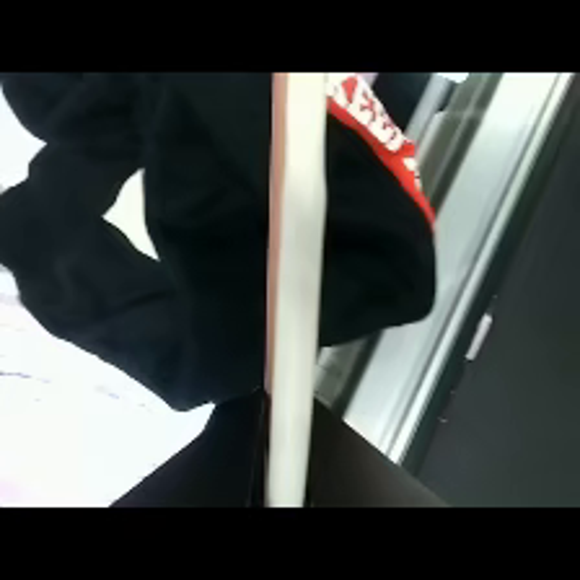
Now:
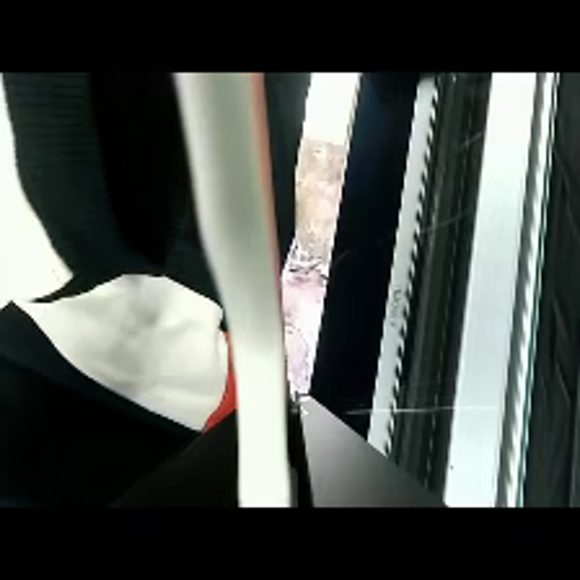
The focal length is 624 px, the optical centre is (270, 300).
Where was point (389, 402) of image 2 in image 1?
[437, 97]
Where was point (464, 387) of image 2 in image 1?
[502, 101]
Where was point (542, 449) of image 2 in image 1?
[552, 160]
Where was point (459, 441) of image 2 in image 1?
[485, 139]
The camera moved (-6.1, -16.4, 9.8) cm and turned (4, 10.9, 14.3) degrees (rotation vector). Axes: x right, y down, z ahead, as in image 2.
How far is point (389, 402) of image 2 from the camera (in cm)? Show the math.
Same point in image 1: (437, 97)
Lens distortion: small
With the camera's turn undone = (437, 97) rotated by (-4, -10.9, -14.3) degrees = (267, 129)
Disparity in y = 129 - 402 = -273 px
Pixels from centre = 129 - 300 = -171 px
Depth = (focal length × move down - pixels from centre × move ahead) / disparity = (624 × (-16.4) - (-171) × 9.8) / (-273) = (-10233.6 - (-1675.8)) / (-273) = -8557.8 / (-273) = 31.3 cm
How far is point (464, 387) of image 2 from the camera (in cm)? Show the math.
Same point in image 1: (502, 101)
Lens distortion: small
With the camera's turn undone = (502, 101) rotated by (-4, -10.9, -14.3) degrees = (326, 122)
Disparity in y = 122 - 387 = -265 px
Pixels from centre = 122 - 300 = -178 px
Depth = (focal length × move down - pixels from centre × move ahead) / disparity = (624 × (-16.4) - (-178) × 9.8) / (-265) = (-10233.6 - (-1744.4)) / (-265) = -8489.2 / (-265) = 32.0 cm
